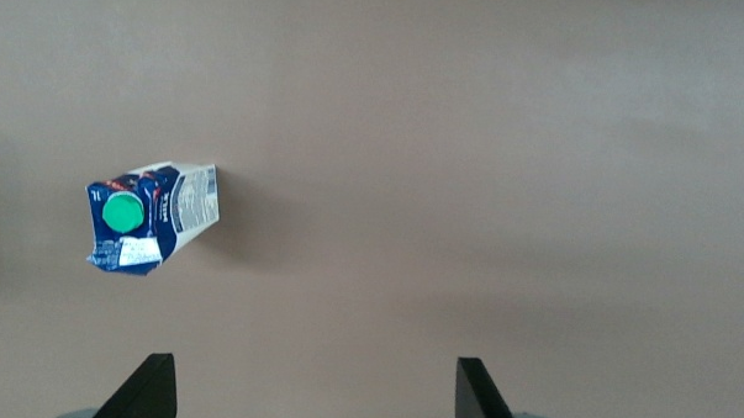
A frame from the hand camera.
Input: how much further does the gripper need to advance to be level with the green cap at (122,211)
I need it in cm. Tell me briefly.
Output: 23.8 cm forward.
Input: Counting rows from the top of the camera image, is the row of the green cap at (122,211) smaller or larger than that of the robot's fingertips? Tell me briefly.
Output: The row number is smaller for the green cap at (122,211).
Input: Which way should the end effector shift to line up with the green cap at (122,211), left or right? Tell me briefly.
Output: left
